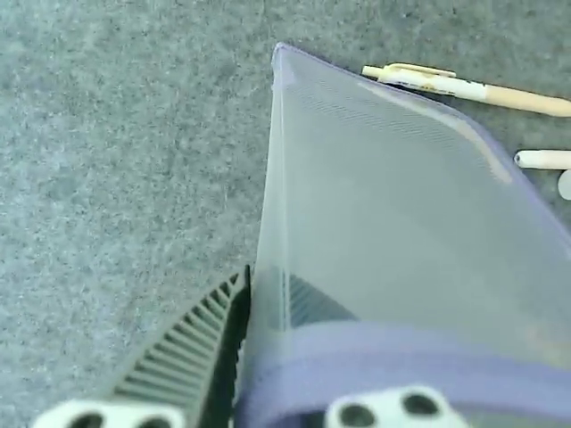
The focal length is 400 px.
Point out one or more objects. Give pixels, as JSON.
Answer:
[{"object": "pouch", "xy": [384, 222]}]

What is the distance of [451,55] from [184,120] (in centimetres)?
17.0

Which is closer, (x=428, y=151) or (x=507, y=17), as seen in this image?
(x=428, y=151)

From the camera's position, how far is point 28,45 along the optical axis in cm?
23.1

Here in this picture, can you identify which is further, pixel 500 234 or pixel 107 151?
pixel 107 151

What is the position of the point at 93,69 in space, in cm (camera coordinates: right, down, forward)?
(-11.0, -8.4, 23.5)

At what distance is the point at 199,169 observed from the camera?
0.798 ft

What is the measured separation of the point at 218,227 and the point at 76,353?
114 millimetres

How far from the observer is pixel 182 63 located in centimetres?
23.9

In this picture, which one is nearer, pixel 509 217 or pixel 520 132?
pixel 509 217

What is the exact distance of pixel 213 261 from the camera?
24.8 centimetres

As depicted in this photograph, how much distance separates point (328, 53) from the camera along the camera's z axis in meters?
0.244

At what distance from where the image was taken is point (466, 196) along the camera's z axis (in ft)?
0.640

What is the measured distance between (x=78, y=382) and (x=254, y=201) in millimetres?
153

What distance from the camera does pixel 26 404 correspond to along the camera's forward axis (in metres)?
0.245

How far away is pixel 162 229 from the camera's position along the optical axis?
0.244 m

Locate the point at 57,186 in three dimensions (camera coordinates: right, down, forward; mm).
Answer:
(-132, -16, 237)

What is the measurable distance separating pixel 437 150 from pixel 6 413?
0.291m
